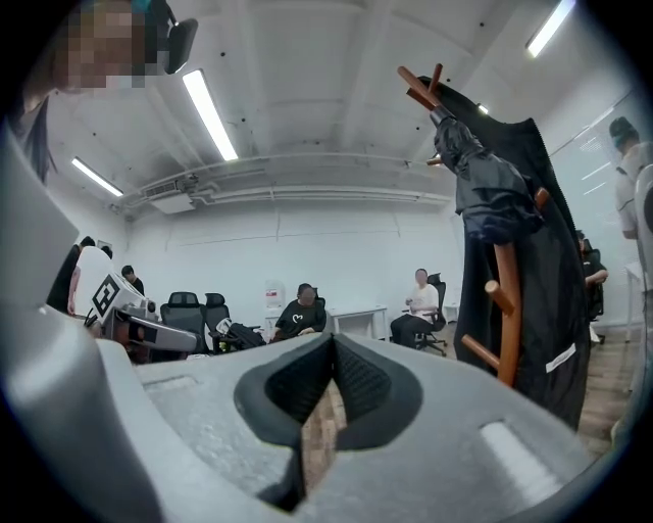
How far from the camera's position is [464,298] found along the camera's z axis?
0.305 m

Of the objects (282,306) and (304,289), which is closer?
(304,289)

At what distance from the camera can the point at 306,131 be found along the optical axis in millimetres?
2311

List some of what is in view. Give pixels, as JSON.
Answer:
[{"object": "black coat", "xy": [556, 266]}, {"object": "folded dark umbrella", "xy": [488, 190]}]

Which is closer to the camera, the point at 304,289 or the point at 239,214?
the point at 304,289

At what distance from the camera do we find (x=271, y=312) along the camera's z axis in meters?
2.327

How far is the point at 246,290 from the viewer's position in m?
2.474

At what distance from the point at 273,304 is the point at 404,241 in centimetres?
280.3

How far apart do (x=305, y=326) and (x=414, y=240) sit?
2.807 m

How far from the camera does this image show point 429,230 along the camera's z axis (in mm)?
3217

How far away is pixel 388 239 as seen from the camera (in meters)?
3.035

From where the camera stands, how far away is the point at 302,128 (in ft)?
7.346

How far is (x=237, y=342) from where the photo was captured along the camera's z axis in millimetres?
1439

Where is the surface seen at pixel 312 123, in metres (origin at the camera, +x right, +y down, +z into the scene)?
(-0.280, -2.313, 2.165)

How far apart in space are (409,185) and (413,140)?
0.979 m

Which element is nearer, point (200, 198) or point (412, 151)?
point (200, 198)

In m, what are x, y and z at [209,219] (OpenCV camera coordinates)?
(-2.459, -0.795, 2.686)

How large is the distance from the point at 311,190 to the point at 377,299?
88.66 inches
